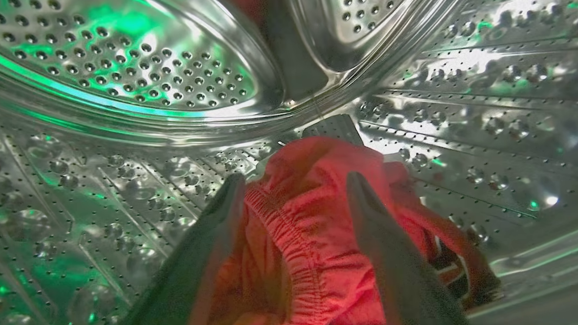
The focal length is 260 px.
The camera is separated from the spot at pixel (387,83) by 31.2 centimetres.
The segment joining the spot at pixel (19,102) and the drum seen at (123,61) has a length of 9.6 centimetres.
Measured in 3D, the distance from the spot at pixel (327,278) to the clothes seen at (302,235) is 2.9 centimetres.
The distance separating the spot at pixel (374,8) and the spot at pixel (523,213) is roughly 24.6 centimetres.
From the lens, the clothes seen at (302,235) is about 16.2 centimetres away.
